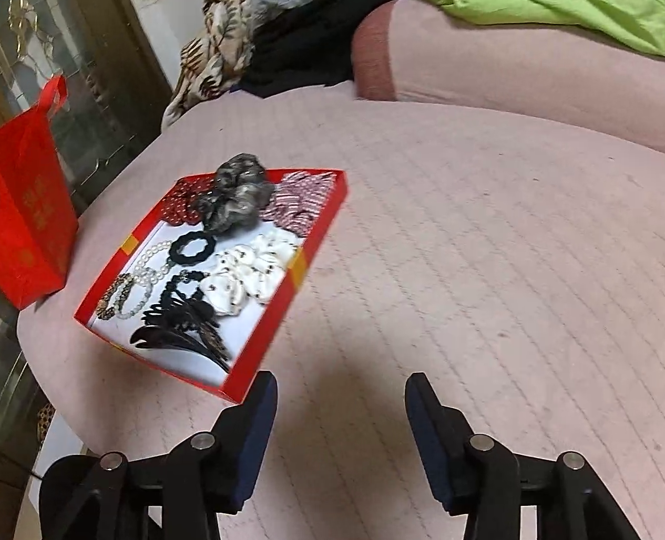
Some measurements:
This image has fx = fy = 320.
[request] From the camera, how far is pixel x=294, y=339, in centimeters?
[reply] approximately 25.3 cm
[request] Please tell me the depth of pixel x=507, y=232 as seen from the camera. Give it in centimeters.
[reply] approximately 28.0 cm
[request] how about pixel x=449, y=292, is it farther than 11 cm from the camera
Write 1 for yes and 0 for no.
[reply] 1
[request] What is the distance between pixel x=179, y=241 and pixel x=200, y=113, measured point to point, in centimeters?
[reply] approximately 58.5 cm
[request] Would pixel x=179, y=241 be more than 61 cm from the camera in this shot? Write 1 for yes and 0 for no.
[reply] 0
